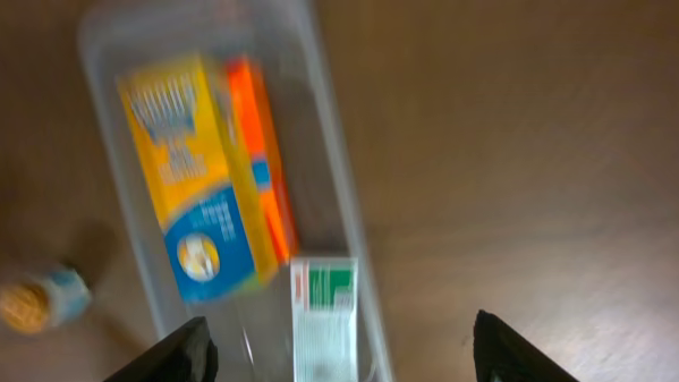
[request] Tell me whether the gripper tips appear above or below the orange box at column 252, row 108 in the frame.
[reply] below
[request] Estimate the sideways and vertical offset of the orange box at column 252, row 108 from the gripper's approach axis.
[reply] 5.5 cm left, 2.3 cm up
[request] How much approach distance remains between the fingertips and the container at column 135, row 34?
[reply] 27.6 cm
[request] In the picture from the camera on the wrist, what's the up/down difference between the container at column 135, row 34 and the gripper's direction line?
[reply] 7.3 cm up
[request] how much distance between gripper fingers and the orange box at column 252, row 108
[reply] 20.5 cm
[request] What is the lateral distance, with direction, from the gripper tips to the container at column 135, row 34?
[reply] 16.9 cm left
